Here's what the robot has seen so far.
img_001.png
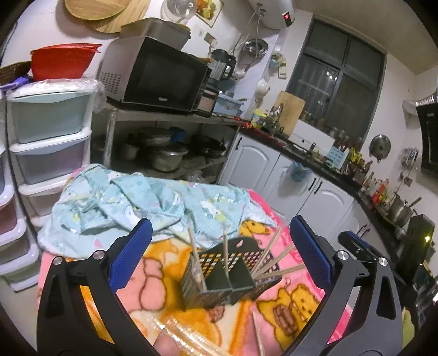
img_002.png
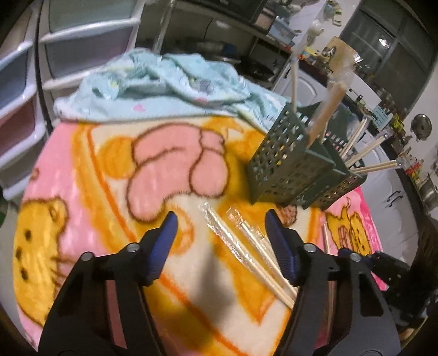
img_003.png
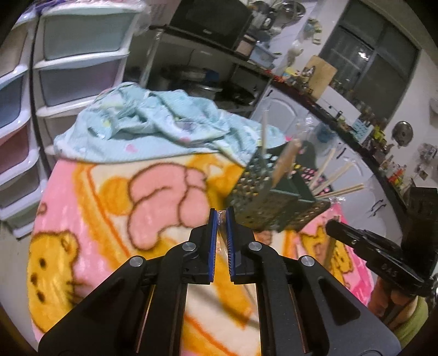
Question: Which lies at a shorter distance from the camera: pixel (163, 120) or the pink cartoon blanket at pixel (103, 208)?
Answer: the pink cartoon blanket at pixel (103, 208)

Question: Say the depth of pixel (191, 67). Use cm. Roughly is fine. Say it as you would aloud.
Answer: eighty-two centimetres

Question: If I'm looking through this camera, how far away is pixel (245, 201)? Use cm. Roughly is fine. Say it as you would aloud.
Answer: twenty-four centimetres

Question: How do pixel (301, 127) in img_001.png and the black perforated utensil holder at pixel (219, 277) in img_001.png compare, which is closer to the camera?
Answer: the black perforated utensil holder at pixel (219, 277) in img_001.png

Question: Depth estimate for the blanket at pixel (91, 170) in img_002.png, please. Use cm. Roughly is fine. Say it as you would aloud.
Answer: sixteen centimetres

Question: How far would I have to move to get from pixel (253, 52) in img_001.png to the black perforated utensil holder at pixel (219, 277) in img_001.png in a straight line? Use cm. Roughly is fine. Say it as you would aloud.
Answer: one hundred eighty-one centimetres

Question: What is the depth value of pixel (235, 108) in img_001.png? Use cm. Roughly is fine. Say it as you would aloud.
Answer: one hundred thirty-three centimetres

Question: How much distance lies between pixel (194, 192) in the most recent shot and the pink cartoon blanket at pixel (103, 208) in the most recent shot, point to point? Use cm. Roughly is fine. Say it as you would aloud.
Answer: fifteen centimetres

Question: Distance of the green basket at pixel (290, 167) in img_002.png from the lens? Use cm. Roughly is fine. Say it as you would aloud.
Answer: seventeen centimetres

